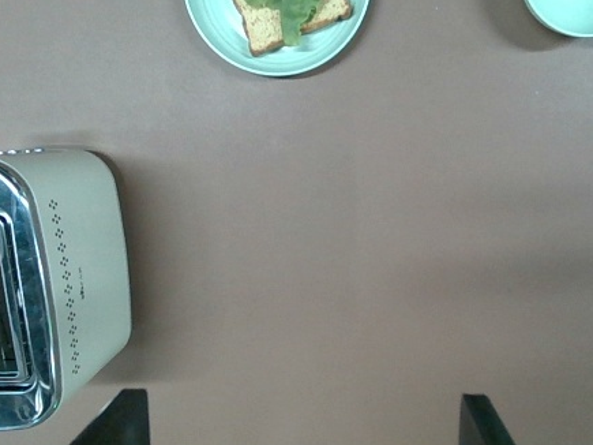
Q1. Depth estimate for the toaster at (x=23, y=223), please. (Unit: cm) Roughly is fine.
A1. 45 cm

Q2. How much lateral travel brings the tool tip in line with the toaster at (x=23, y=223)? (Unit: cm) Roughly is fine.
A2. 26 cm left

